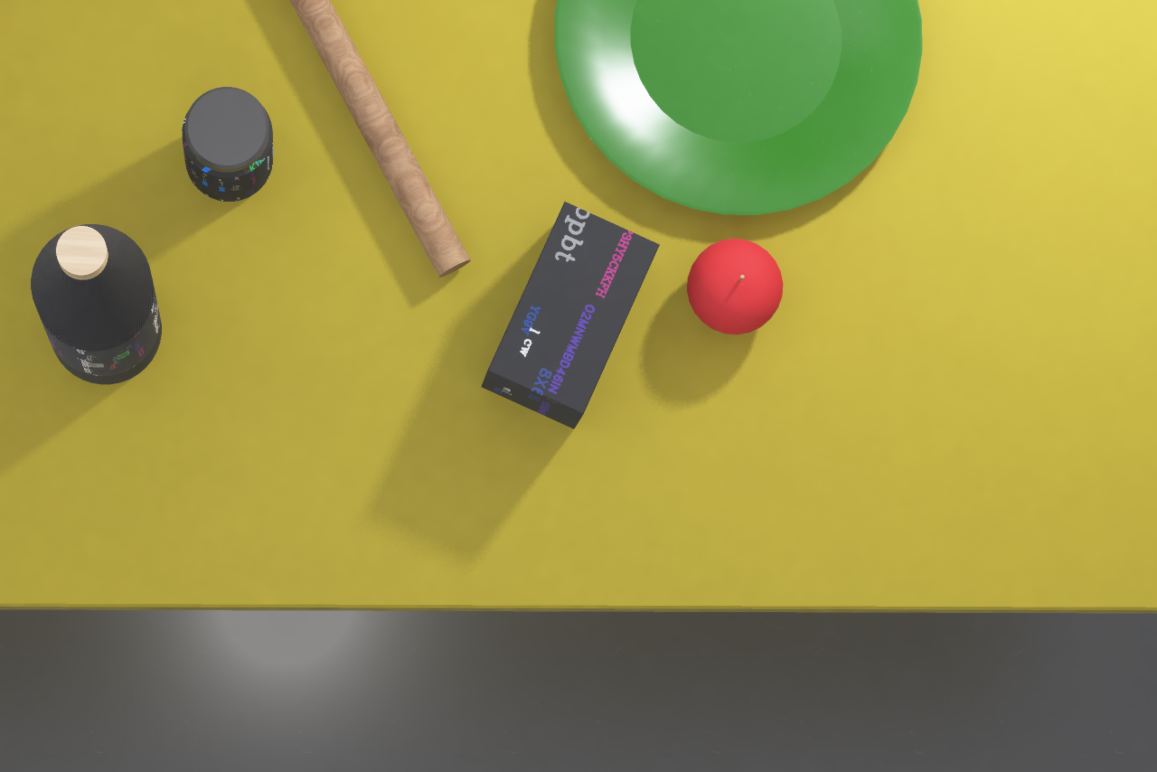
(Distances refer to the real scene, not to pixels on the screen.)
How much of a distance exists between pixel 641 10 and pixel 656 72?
4.6 centimetres

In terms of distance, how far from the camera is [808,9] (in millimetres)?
2506

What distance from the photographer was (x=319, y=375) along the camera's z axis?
8.023ft

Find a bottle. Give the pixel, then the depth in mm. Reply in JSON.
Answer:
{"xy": [98, 303], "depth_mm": 2212}

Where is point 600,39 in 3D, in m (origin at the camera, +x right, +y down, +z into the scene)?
(0.015, -0.241, 2.484)

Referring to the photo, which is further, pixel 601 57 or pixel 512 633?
pixel 512 633

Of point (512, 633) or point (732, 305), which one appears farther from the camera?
point (512, 633)

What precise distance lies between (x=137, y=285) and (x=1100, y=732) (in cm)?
126.1

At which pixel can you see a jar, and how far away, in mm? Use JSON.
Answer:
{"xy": [228, 144], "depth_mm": 2353}

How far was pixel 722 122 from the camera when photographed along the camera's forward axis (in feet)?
8.168

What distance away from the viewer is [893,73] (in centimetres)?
249.3

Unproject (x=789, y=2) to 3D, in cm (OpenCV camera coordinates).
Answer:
(14.8, -26.9, 250.6)

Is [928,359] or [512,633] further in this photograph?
[512,633]

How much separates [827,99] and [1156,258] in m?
0.257

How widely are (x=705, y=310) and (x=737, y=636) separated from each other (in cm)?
79.6

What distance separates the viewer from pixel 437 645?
3150mm

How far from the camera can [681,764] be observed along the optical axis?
10.345 ft

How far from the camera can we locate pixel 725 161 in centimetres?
248.1

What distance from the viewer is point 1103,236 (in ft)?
8.217
